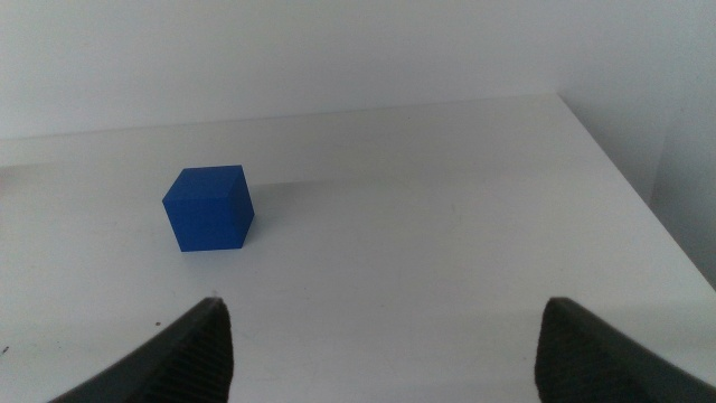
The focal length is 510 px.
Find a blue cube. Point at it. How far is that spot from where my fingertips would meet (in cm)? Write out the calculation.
Where the fingertips would meet: pixel (386, 335), depth ~ 11.9 cm
Blue cube: pixel (207, 199), depth ~ 38.9 cm
Forward = object depth - fingertip depth = 38.9 - 11.9 = 27.0 cm
Right of the fingertips ~ -12.2 cm
Down from the fingertips ~ -3.2 cm
Straight-line distance = sqrt(forward**2 + right**2 + down**2) = sqrt(27.0**2 + (-12.2)**2 + (-3.2)**2) = 29.8 cm
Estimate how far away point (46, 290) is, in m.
0.389
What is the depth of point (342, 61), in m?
0.618
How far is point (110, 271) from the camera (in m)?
0.404
